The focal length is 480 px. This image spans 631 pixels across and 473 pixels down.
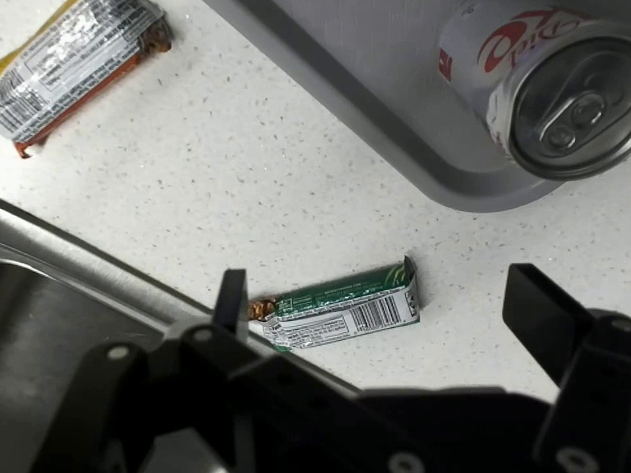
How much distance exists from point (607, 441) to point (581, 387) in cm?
1.3

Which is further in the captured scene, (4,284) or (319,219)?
(4,284)

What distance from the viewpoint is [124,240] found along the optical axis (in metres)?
0.327

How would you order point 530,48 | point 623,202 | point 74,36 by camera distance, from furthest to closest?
point 623,202 > point 74,36 > point 530,48

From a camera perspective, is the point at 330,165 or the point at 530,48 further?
the point at 330,165

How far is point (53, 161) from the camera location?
0.293 m

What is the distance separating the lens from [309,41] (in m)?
0.252

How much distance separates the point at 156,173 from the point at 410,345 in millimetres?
235

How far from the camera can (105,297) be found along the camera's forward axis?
1.164 feet

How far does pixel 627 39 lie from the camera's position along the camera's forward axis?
6.42 inches

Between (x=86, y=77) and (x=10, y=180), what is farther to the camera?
(x=10, y=180)

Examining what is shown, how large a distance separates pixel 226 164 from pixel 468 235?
168mm

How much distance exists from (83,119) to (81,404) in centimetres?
23.7

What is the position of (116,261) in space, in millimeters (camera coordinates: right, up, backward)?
(-144, -18, -338)

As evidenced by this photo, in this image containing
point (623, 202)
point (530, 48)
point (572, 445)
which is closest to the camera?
point (572, 445)

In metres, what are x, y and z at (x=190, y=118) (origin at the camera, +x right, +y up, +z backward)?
(-0.074, 0.070, -0.280)

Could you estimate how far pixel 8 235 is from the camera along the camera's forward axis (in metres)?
0.321

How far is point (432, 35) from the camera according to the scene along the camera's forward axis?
0.255 metres

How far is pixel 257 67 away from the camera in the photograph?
26.5 cm

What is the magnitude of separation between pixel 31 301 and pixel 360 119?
0.291 meters

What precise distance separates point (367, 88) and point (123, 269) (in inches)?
8.35

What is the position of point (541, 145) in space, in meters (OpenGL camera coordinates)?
(0.081, 0.033, -0.179)

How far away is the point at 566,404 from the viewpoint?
0.274 ft
